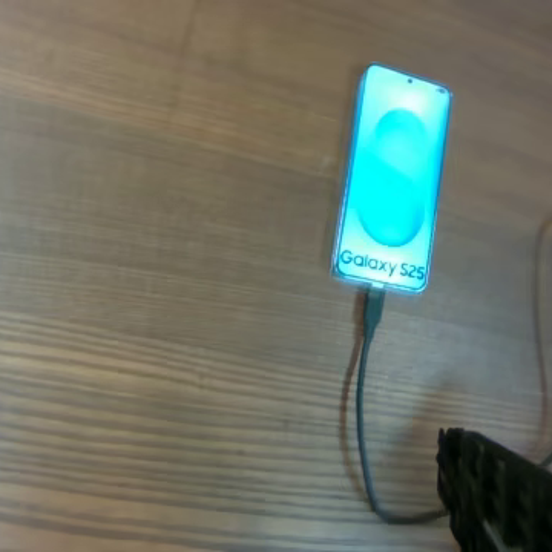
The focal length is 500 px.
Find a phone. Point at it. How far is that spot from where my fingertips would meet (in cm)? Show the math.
Where the fingertips would meet: pixel (212, 453), depth: about 9.5 cm
Phone: pixel (385, 232), depth: about 33.0 cm
Forward = object depth - fingertip depth = 33.0 - 9.5 = 23.5 cm
Right of the fingertips: about 11.3 cm
Down from the fingertips: about -6.4 cm
Total distance = sqrt(forward^2 + right^2 + down^2) = sqrt(23.5^2 + 11.3^2 + (-6.4)^2) = 26.8 cm
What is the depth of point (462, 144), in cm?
36.0
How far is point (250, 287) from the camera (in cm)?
31.2
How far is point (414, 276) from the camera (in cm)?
33.5
